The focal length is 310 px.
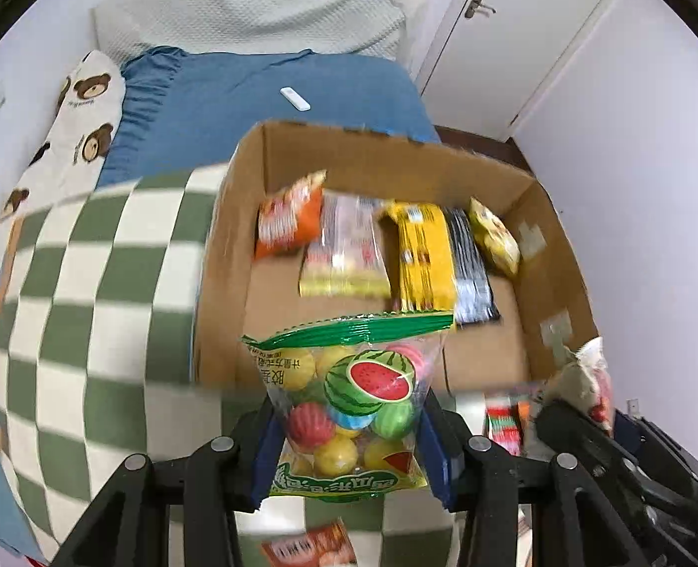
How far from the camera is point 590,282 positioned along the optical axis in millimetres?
1425

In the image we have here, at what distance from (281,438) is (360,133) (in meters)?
0.273

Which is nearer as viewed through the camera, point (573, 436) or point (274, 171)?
point (573, 436)

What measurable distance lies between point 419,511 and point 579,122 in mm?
2065

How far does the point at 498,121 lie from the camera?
176.3cm

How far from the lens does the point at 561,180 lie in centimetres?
153.9

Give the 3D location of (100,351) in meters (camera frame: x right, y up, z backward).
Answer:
(-0.248, -0.063, -0.226)

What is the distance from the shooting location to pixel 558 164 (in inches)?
60.32

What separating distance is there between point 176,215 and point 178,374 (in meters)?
0.175

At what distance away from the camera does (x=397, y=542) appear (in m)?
0.222

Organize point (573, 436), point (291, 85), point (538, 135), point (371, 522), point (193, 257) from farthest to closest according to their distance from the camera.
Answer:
point (538, 135) > point (291, 85) > point (193, 257) > point (371, 522) > point (573, 436)

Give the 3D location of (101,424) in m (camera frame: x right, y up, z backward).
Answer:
(-0.242, -0.132, -0.200)

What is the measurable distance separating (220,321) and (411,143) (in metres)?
0.243

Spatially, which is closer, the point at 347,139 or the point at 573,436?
the point at 573,436

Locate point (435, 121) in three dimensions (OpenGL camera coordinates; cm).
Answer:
(56.8, 107.9, -177.3)

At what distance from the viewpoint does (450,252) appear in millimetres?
310

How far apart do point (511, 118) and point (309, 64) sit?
1.484m

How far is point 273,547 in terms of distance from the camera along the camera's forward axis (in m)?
0.205

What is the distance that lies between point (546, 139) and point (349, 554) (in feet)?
7.414

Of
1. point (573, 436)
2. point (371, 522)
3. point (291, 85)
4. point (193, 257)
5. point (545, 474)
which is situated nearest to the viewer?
point (545, 474)

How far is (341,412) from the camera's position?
0.283 feet

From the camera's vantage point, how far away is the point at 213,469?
0.209ft

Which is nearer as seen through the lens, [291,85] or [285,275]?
[285,275]
